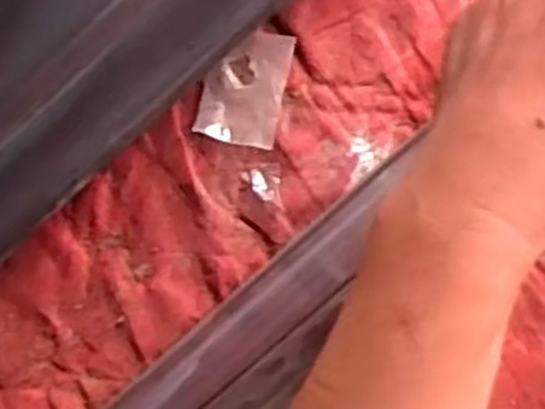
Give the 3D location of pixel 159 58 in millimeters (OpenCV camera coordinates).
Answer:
(-71, -92, 591)

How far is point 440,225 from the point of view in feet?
0.905

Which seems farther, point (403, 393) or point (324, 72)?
point (324, 72)

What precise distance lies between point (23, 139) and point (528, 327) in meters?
0.370

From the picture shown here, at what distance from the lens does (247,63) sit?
2.117 ft

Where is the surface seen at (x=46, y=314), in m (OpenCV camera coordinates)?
(-0.163, 0.080, 0.664)

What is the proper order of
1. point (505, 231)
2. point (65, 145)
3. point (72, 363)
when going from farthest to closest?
point (72, 363) > point (65, 145) > point (505, 231)

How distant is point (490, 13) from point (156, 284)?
1.321 ft

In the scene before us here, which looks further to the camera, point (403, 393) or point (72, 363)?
point (72, 363)

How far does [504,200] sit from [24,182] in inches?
15.55

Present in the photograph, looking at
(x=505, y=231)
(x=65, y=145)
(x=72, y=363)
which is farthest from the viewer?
(x=72, y=363)

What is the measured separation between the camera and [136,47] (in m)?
0.594

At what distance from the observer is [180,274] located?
655 mm

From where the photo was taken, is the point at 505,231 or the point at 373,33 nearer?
the point at 505,231

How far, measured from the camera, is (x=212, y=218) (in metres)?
0.656

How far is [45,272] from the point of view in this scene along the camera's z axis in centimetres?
66.5

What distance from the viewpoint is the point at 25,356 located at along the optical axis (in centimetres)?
66.5

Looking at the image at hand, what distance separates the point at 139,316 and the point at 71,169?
0.395 feet

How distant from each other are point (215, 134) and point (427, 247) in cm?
37.9

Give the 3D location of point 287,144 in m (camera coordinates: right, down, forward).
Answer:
(0.011, -0.042, 0.645)

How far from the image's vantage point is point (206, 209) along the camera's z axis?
0.656 meters

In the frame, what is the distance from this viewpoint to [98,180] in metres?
0.654

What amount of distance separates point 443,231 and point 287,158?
0.375 metres
